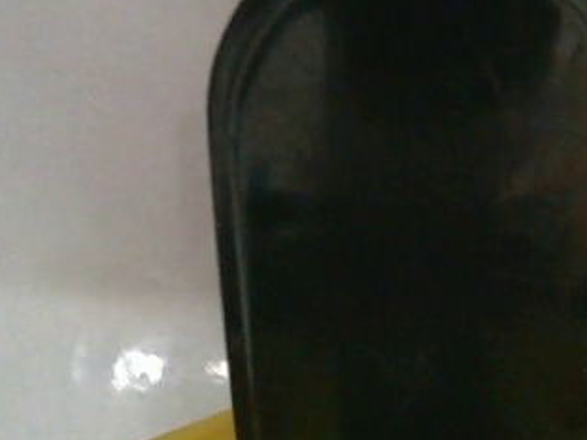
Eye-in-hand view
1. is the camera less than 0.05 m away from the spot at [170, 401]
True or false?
False
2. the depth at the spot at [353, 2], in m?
0.049 m
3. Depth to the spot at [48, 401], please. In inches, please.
4.9 in
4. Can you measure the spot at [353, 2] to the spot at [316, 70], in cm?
0.5 cm
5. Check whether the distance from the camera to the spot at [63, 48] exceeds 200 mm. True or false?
False
